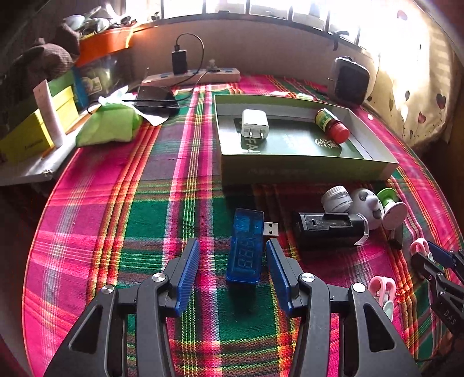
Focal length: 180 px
- Does sliding the red-capped bottle across to the plaid cloth at (x=116, y=220) bring it closer to the camera or take it farther from the camera?
(1) farther
(2) closer
- (2) closer
- In image coordinates, is the plaid cloth at (x=116, y=220) located right or left of the green box at (x=307, y=171)?
(1) right
(2) left
- (2) left
- To place the red-capped bottle at the blue USB meter, would a person move it down or up in the picture?
(1) up
(2) down
- (2) down
- To put the blue USB meter where the red-capped bottle is, should it go right or left in the photo?
(1) right
(2) left
- (1) right
- Look at the white charger: is the red-capped bottle to its left or its right in the photo?
(1) right
(2) left
- (1) right
- With fingers that open to 9 millimetres, is the blue USB meter narrow enough for the gripper to close around it?
(1) Yes
(2) No
- (2) No
